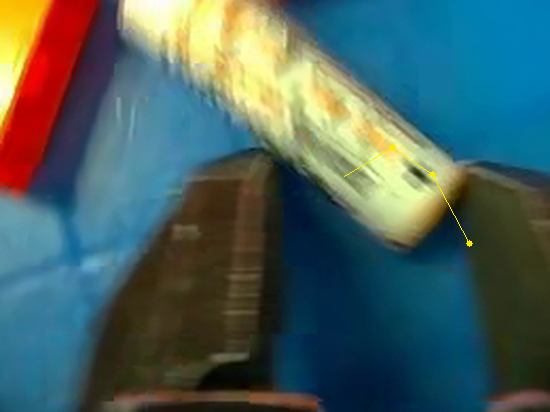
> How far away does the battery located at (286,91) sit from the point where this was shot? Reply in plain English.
The battery located at (286,91) lies at roughly 104mm from the camera.
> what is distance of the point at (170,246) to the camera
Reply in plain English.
In this image, the depth of the point at (170,246) is roughly 90mm.
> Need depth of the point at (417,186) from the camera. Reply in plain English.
The depth at the point at (417,186) is 104mm.
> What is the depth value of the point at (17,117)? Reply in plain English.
The point at (17,117) has a depth from the camera of 96mm.
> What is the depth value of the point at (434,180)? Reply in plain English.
In camera coordinates, the point at (434,180) has a depth of 104mm.
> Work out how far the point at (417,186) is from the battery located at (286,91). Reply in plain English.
Measured point to point, the point at (417,186) and the battery located at (286,91) are 20mm apart.
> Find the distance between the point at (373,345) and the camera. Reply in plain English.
The distance between the camera and the point at (373,345) comes out to 105mm.
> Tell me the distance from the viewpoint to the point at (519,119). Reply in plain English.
Relative to the camera, the point at (519,119) sits at a depth of 106mm.
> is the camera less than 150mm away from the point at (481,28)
Yes.
